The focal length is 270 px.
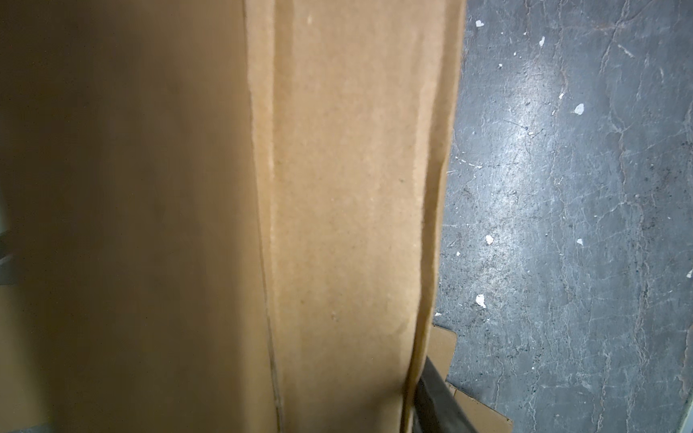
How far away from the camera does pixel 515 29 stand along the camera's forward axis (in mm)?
195

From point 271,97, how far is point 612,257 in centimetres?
29.3

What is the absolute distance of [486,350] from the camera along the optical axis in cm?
24.8

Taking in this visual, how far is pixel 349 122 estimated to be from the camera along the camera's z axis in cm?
6.0

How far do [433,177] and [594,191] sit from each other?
0.233 metres

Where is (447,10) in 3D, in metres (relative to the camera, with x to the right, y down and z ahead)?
(0.021, -0.041, 0.056)

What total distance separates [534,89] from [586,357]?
0.726 feet

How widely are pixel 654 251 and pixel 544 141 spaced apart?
0.412ft

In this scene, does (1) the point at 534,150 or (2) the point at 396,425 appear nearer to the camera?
(2) the point at 396,425

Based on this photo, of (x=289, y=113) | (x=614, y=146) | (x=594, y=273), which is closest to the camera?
(x=289, y=113)

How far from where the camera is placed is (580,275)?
0.228m

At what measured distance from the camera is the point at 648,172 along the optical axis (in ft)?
0.683

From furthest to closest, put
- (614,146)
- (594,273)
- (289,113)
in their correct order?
(594,273)
(614,146)
(289,113)

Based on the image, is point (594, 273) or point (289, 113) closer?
point (289, 113)

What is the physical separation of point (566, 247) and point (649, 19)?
163mm

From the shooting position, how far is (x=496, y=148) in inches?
8.37

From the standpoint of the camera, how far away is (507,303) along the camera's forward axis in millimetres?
238

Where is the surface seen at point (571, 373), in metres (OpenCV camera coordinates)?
(0.202, 0.132, 0.247)

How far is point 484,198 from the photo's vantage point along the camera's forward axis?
0.221 m

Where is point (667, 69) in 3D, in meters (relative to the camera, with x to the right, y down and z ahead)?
(0.234, -0.100, 0.193)

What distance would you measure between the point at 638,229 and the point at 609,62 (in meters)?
0.125

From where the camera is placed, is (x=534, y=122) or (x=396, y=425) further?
(x=534, y=122)

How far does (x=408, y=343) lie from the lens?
0.071 meters
